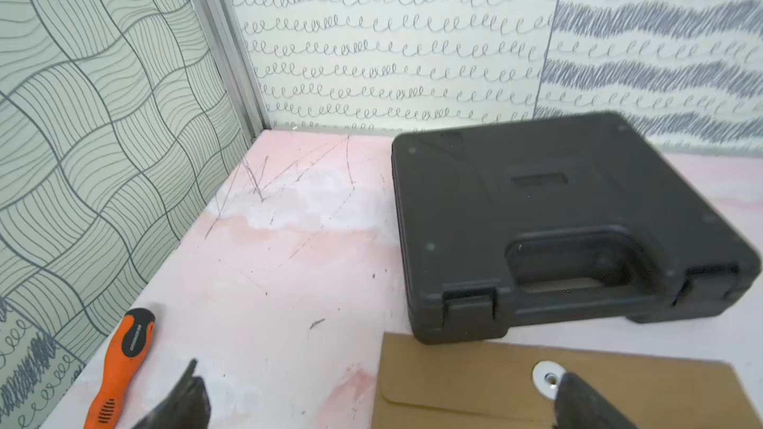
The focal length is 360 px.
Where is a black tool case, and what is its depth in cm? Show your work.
Position in the image: (553, 223)
Opposite edges: (401, 239), (713, 209)
Size in the image = sqrt((713 - 401)^2 + (239 - 209)^2) = 313 px
True size ≈ 22.4 cm
Distance from the camera = focal length * true size / size in the image = 360 * 22.4 / 313 = 25.8 cm
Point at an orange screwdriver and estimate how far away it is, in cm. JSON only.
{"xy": [133, 335], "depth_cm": 28.3}
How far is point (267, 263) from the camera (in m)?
0.345
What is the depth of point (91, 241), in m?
0.327
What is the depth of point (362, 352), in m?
0.273
